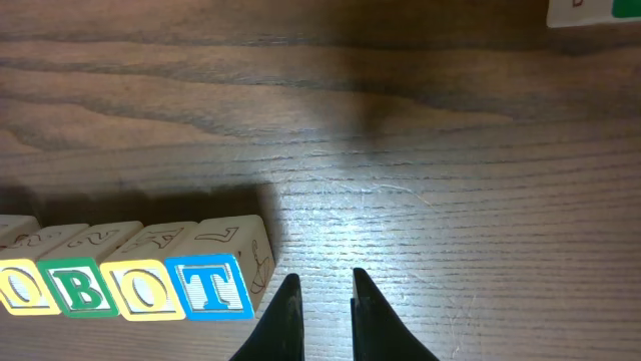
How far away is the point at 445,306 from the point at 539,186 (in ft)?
0.212

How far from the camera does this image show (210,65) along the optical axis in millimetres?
122

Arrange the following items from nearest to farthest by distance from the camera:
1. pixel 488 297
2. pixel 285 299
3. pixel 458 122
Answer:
pixel 285 299 < pixel 458 122 < pixel 488 297

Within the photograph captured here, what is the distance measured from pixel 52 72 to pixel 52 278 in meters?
0.086

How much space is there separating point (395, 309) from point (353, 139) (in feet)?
0.268

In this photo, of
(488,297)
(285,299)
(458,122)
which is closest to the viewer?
(285,299)

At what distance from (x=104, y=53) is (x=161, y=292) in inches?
3.80

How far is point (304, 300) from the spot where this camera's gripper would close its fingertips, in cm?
6.5

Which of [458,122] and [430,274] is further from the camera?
[430,274]

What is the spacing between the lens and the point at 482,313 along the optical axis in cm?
14.2

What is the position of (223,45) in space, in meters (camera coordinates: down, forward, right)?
(-0.049, 0.119, -0.034)

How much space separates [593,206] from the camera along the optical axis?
118mm

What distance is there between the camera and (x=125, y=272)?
0.126 metres

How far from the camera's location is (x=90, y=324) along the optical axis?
0.618ft

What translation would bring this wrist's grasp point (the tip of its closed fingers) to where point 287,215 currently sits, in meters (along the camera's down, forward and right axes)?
(-0.019, 0.045, -0.012)

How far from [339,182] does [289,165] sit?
0.021 meters

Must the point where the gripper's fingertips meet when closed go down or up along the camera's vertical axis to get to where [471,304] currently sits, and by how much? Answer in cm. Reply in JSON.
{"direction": "down", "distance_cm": 2.0}

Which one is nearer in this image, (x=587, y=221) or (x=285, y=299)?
(x=285, y=299)

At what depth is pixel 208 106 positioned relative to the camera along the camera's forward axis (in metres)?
0.128

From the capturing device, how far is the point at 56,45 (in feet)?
0.423

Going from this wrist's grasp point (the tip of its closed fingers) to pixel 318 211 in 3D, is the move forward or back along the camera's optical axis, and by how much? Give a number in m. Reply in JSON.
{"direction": "forward", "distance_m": 0.042}

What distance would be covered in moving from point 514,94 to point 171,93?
0.126m

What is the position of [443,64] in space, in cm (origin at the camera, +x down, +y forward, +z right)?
(-3.9, 11.0, 4.3)

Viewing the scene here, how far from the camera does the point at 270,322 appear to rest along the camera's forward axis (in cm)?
6.6

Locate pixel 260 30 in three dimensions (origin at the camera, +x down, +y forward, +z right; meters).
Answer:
(-0.053, 0.115, -0.020)

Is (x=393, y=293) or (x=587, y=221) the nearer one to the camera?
(x=587, y=221)

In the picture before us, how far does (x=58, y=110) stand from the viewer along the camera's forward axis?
14.0cm
